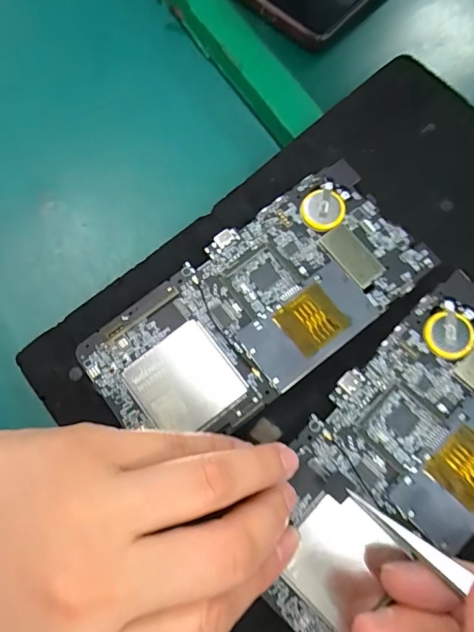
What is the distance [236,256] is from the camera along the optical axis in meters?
0.206

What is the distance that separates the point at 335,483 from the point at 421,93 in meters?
0.190

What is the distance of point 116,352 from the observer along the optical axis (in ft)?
0.649

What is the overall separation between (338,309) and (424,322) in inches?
1.50

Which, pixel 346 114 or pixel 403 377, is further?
pixel 346 114

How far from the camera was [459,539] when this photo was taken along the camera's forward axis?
169mm

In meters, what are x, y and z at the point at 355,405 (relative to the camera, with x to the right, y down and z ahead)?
(0.050, 0.038, 0.189)

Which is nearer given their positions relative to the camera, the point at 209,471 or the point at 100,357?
the point at 209,471

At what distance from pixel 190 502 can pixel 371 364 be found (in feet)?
0.321

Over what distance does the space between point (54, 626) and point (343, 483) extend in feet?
0.357

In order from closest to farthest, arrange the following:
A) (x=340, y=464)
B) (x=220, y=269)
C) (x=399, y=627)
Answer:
(x=399, y=627)
(x=340, y=464)
(x=220, y=269)

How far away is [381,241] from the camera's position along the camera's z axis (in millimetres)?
204

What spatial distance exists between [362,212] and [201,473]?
138 mm

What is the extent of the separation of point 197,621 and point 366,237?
0.536 feet

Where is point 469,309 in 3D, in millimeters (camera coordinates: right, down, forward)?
(101, -3, 193)

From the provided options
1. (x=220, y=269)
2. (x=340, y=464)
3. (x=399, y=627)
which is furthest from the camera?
(x=220, y=269)

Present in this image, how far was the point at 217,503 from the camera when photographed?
0.142 metres

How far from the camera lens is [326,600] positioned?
173 millimetres

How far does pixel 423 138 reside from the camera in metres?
0.217

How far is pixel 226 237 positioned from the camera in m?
0.208

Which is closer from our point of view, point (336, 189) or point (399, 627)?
point (399, 627)

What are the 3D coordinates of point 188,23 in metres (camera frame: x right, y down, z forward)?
(-0.029, -0.173, 0.262)

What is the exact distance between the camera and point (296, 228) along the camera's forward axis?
0.681 feet
